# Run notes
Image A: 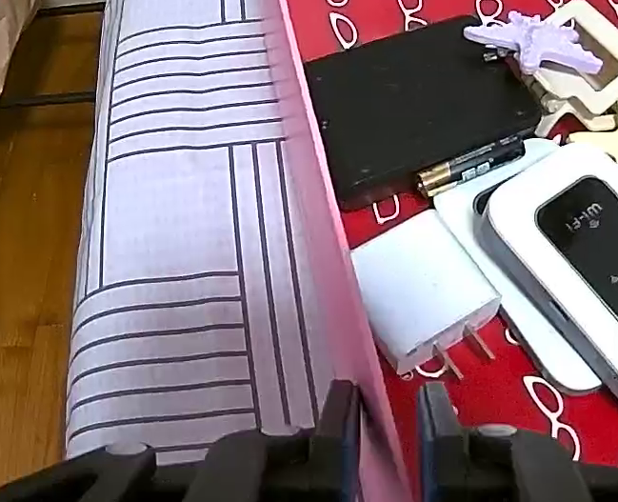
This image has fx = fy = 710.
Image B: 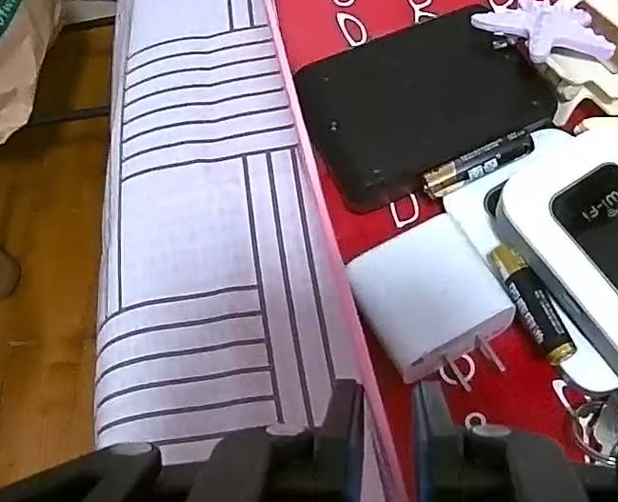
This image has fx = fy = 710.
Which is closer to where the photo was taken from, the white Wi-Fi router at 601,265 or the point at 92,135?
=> The white Wi-Fi router at 601,265
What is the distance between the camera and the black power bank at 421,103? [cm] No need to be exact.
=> 26 cm
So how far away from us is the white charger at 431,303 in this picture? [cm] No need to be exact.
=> 22 cm
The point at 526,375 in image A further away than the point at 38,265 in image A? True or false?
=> False
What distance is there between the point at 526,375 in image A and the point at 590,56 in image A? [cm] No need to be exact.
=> 13 cm
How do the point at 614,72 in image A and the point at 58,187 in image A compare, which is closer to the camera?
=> The point at 614,72 in image A
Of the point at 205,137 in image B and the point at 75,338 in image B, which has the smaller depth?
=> The point at 205,137 in image B
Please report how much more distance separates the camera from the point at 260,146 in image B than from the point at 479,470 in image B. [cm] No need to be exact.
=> 20 cm
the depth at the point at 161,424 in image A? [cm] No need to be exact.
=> 24 cm
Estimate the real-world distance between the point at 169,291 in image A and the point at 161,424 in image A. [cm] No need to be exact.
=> 5 cm
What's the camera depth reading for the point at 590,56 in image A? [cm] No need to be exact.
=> 25 cm
